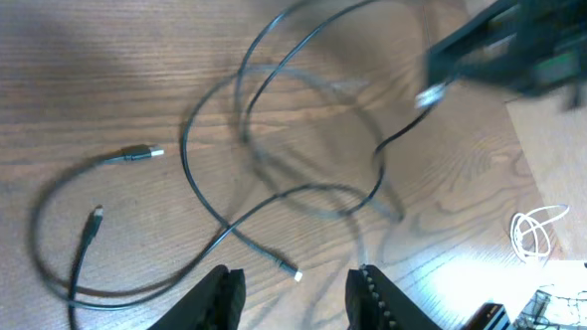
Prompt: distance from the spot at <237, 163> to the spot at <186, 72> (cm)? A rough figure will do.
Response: ~11 centimeters

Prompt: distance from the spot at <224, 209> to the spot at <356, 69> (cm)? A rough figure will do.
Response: ~31 centimeters

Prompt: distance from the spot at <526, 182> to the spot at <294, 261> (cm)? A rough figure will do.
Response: ~67 centimeters

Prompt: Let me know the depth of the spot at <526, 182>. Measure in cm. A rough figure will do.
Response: I'd say 75 centimeters.

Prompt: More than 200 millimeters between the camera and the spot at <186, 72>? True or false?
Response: True.

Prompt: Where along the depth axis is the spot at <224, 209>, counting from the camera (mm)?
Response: Roughly 344 millimeters.

